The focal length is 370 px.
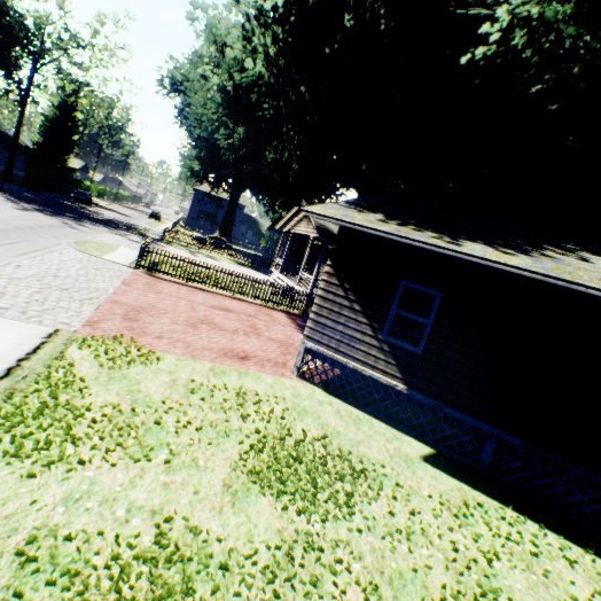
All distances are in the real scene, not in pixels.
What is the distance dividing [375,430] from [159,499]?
553 centimetres

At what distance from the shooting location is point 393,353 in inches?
373

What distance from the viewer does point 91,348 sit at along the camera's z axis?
26.3 feet

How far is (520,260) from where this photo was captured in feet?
24.8

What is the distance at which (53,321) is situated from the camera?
8.63m

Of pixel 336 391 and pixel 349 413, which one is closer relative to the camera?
pixel 349 413

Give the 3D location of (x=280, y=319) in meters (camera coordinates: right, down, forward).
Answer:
(-0.97, 0.84, 17.46)

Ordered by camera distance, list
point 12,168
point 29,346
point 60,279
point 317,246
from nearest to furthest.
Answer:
point 29,346 → point 60,279 → point 317,246 → point 12,168

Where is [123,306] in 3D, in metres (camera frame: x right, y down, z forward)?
(-5.64, 0.17, 11.52)

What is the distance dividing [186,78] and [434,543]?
1880 inches

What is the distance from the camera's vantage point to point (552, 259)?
8.05m

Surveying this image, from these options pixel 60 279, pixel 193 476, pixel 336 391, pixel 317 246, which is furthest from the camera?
pixel 317 246

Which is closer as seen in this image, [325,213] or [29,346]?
[29,346]

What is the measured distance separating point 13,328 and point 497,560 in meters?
9.63

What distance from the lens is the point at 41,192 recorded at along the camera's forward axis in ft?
143

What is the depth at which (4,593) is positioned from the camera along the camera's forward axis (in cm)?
320

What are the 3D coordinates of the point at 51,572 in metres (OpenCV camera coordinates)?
(-2.27, 2.46, 3.45)

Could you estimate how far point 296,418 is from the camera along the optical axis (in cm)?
820

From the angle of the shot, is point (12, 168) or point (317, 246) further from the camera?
point (12, 168)

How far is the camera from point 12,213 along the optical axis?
70.5 ft

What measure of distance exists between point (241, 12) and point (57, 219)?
838 inches

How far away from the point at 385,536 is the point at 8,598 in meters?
4.46

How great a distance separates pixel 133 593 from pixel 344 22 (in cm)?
1230
